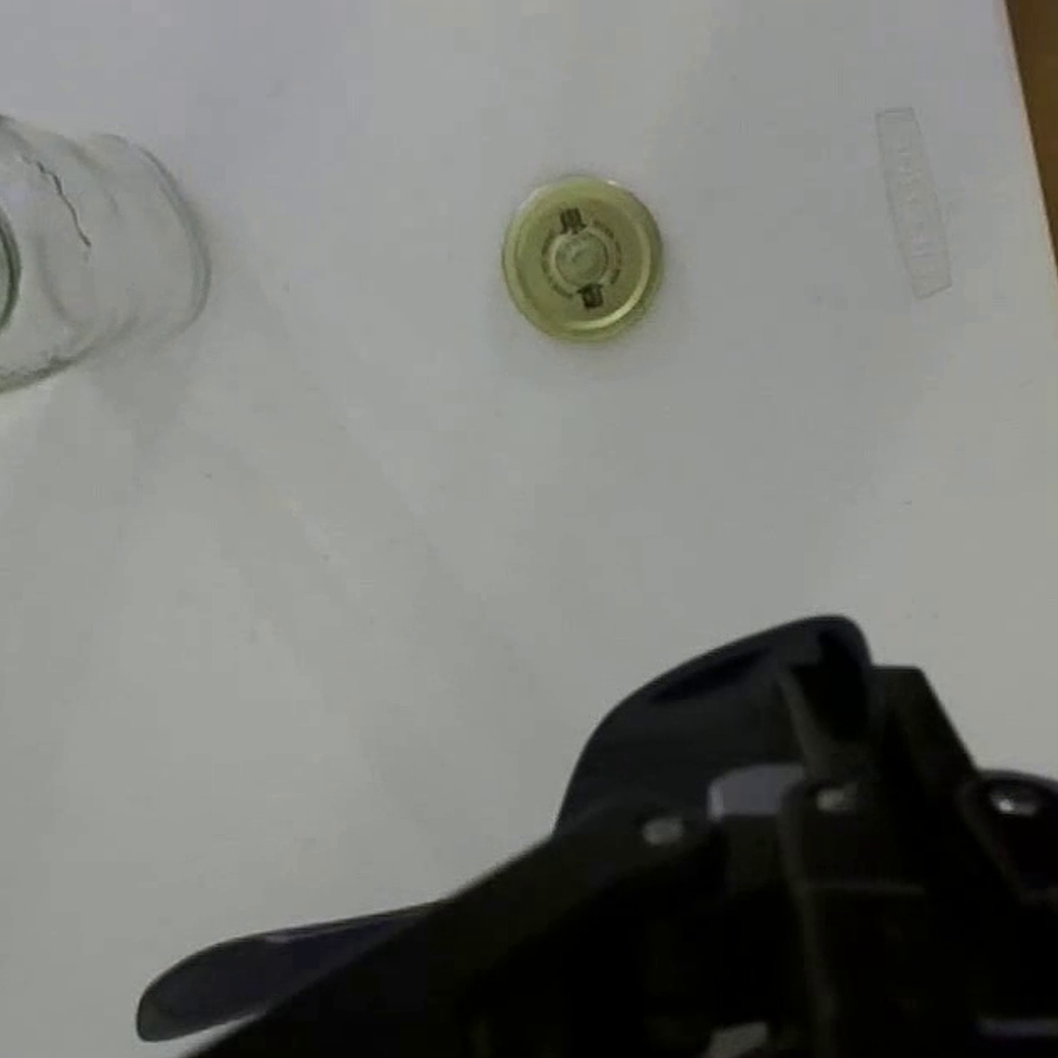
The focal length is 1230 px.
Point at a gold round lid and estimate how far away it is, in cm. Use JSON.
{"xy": [579, 258], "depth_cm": 51.8}
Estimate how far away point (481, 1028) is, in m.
0.094
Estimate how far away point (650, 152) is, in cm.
51.4
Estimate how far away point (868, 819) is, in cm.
12.4
